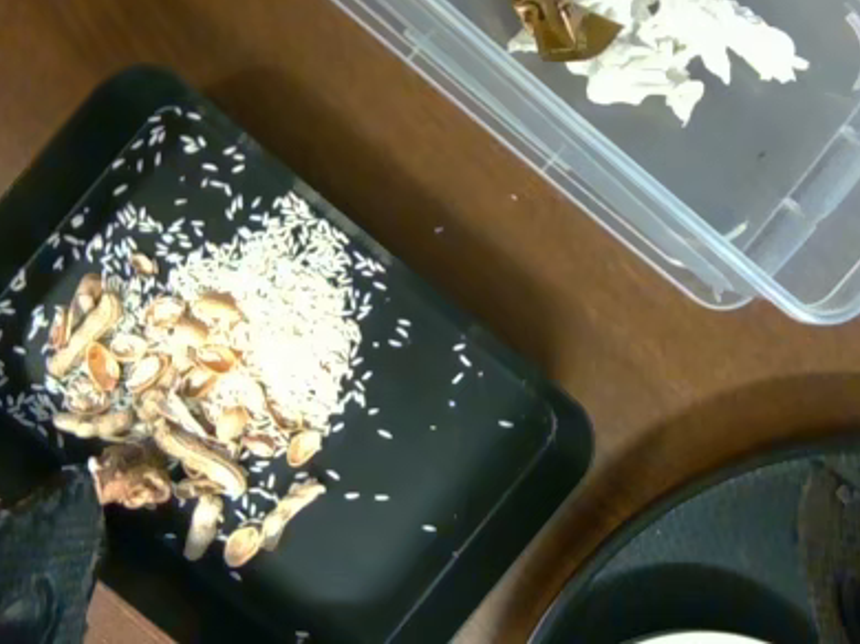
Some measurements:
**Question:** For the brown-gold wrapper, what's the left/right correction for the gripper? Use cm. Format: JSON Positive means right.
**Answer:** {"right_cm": 5.1}

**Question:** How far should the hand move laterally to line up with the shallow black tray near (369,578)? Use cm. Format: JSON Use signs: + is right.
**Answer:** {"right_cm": -4.2}

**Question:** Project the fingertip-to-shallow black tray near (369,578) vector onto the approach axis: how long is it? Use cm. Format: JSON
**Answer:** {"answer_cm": 16.8}

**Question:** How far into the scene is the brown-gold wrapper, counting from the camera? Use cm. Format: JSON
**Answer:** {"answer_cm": 31.2}

